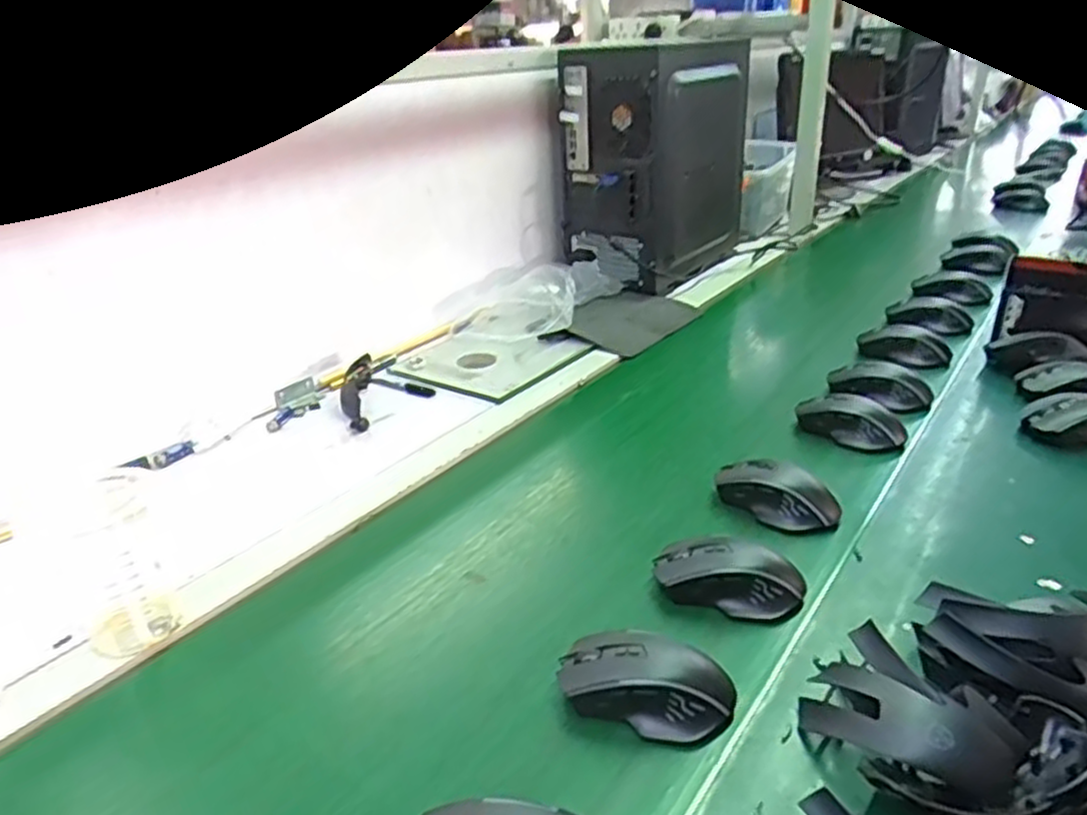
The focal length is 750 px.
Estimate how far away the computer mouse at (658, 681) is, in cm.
51.4
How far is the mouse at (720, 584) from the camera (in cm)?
61.3
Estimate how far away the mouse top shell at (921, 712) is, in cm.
45.7
